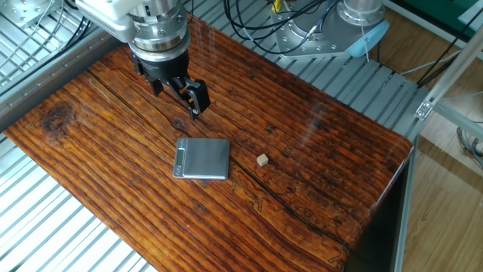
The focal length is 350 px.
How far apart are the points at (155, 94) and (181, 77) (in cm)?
12.9
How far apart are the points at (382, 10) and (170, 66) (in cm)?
55.9
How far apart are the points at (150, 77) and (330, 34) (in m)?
0.533
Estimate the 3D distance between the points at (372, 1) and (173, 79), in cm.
49.6
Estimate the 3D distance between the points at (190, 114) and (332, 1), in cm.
52.5
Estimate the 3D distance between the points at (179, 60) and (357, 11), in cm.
49.3
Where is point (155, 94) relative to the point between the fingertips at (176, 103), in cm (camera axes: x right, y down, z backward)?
-4.1, -1.9, -0.5
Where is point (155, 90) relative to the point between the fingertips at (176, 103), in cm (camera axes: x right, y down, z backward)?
-4.0, -2.5, 0.3
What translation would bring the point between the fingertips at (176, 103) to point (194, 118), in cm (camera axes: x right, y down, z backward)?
3.5, 2.8, 2.3
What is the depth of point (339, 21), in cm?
85.8
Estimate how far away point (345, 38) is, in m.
0.880
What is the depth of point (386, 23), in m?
0.852
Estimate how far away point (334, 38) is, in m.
0.911
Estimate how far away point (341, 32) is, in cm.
87.5
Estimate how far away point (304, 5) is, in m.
0.931
